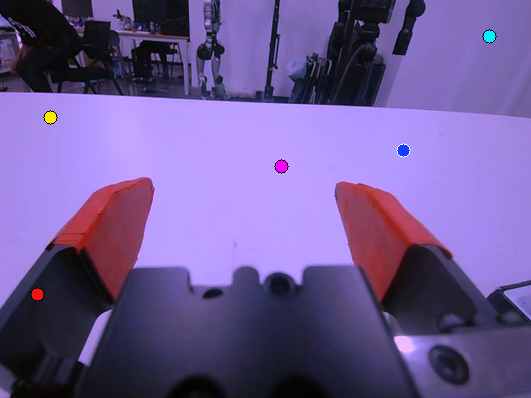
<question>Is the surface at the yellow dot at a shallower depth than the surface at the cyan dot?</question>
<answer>Yep</answer>
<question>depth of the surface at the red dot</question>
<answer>5.5 cm</answer>
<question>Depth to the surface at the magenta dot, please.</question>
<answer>34.5 cm</answer>
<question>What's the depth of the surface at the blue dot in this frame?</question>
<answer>44.9 cm</answer>
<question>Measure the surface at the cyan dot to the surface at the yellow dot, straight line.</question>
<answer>309.5 cm</answer>
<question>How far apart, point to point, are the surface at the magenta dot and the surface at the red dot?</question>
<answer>30.6 cm</answer>
